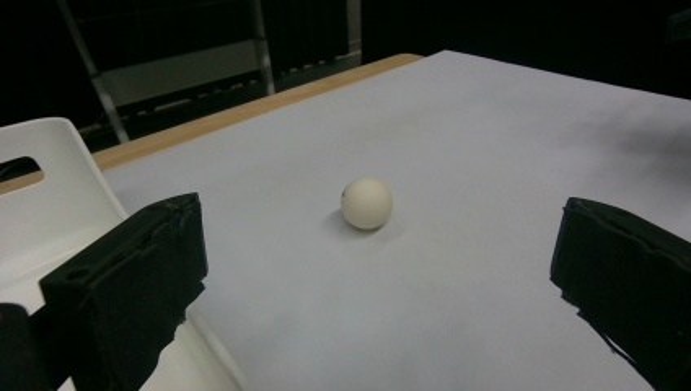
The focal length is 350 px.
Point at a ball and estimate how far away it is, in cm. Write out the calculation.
Location: (367, 202)
Opposite edges: (365, 176), (365, 230)
Apparent size = 230 - 176 = 54 px
Real size ~ 4.0 cm
Distance = focal length * real size / apparent size = 350 * 4.0 / 54 = 25.9 cm
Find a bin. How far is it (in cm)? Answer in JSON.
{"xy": [51, 202], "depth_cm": 25.6}
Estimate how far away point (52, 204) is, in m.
0.257
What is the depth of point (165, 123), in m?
1.752
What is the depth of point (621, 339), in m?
0.068
